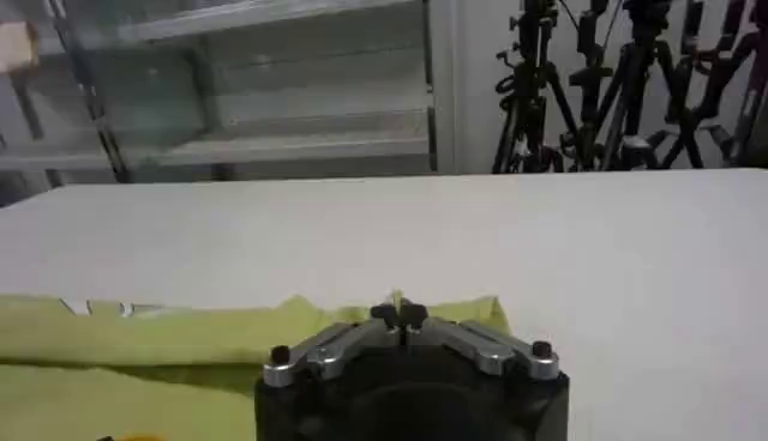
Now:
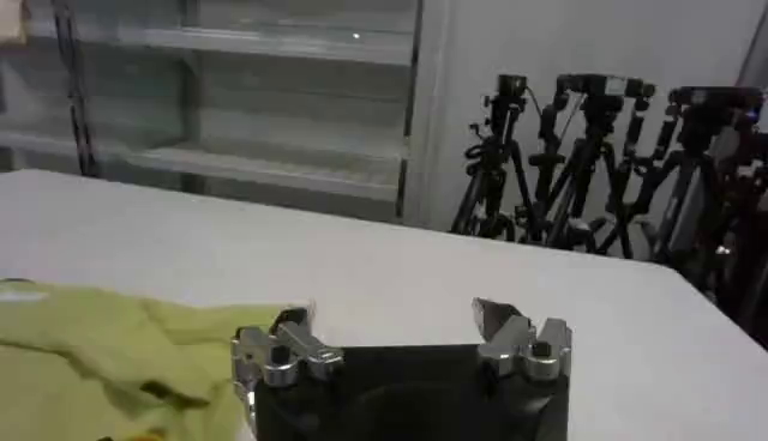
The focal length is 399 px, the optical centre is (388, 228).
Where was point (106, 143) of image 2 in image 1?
[133, 148]
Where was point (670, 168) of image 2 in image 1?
[742, 56]
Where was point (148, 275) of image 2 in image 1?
[180, 274]
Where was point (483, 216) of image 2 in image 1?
[525, 152]
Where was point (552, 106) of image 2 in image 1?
[590, 11]
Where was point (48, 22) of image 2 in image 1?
[53, 37]
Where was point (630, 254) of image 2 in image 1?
[700, 164]
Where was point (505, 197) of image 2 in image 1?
[548, 126]
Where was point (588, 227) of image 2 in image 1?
[647, 143]
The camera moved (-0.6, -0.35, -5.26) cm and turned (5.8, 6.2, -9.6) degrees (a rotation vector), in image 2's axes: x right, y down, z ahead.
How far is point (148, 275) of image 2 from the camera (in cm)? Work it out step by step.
In image 1: (180, 274)
Lens distortion: small
Corrected for the turn = (180, 274) rotated by (-5.8, -6.2, 9.6) degrees = (110, 278)
Parallax in x = 110 - 148 = -38 px
Pixels from centre = 110 - 388 = -278 px
Depth = (focal length × move right - pixels from centre × move ahead) / parallax = (399 × (-0.6) - (-278) × (-5.26)) / (-38) = (-239.4 - 1462.28) / (-38) = -1701.68 / (-38) = 44.8 cm
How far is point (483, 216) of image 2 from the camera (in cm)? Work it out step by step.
In image 1: (525, 152)
Lens distortion: small
Corrected for the turn = (525, 152) rotated by (-5.8, -6.2, 9.6) degrees = (484, 214)
Parallax in y = 214 - 216 = -2 px, too small to triangulate
Depth by eye ≈ 114.8 cm
